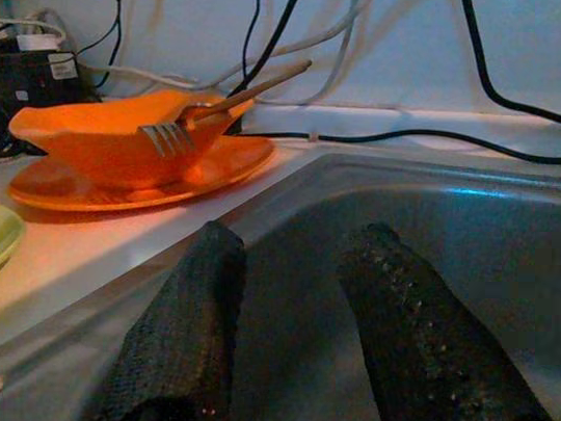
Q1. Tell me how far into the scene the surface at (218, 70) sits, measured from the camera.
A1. 49.9 centimeters.

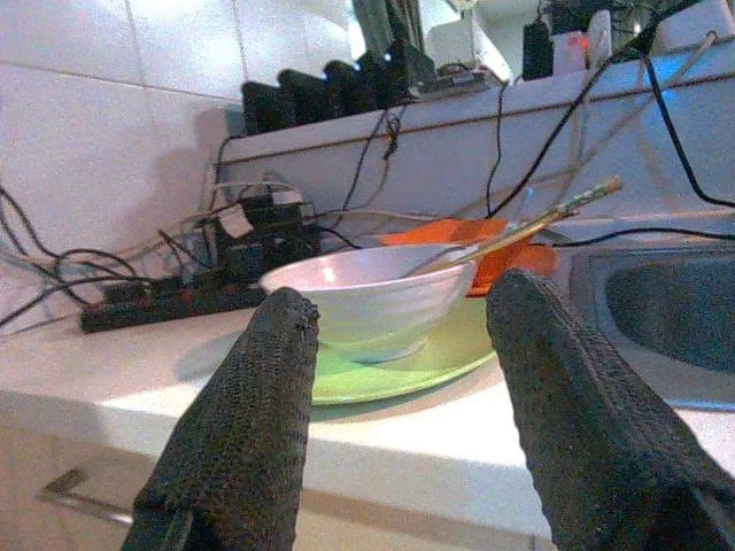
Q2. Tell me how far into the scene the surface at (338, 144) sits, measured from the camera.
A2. 78.2 centimeters.

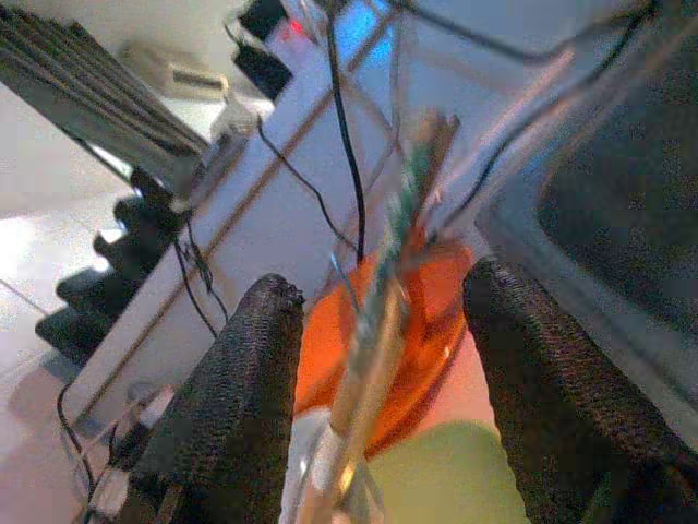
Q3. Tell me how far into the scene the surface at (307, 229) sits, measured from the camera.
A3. 51.6 centimeters.

